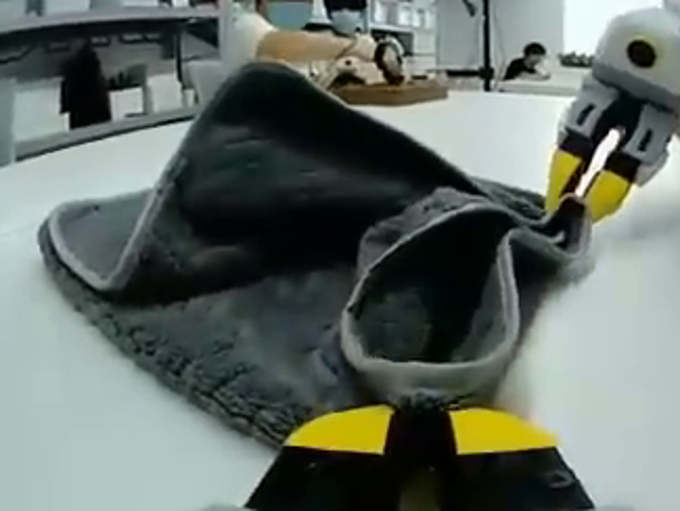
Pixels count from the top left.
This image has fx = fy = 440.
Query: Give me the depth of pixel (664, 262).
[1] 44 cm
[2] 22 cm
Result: 2
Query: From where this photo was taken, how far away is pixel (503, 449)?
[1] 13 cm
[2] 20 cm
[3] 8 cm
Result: 3
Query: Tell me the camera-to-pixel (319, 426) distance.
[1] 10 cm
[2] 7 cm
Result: 1
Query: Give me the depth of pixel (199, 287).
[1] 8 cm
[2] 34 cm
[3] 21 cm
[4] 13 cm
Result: 3
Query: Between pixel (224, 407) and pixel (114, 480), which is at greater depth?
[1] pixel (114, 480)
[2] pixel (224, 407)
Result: 2
